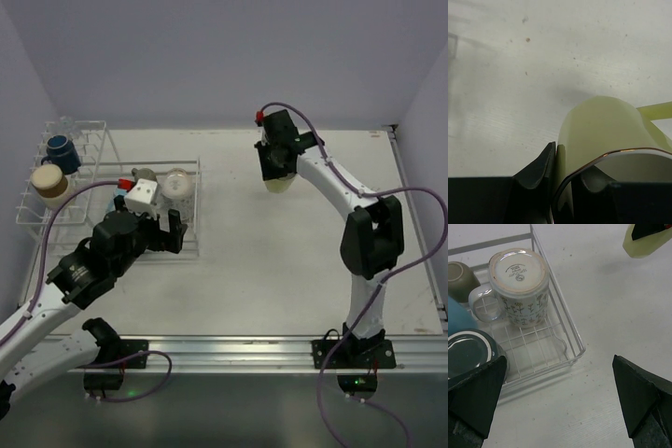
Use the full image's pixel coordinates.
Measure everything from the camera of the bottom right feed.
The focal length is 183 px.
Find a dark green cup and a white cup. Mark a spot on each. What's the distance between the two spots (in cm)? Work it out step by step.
Dark green cup: pixel (462, 354), depth ≈ 24.1 cm
White cup: pixel (518, 275), depth ≈ 25.5 cm
Difference in the image plane ≈ 13.2 cm
Depth difference = 25.5 - 24.1 = 1.4 cm
Straight-line distance = sqrt(difference in the image plane^2 + depth difference^2) = sqrt(13.2^2 + 1.4^2) = 13.3 cm
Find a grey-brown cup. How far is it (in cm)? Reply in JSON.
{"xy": [455, 277], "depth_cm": 31.0}
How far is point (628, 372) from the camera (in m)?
0.100
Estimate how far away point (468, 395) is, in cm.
10.4
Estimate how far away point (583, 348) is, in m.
0.286
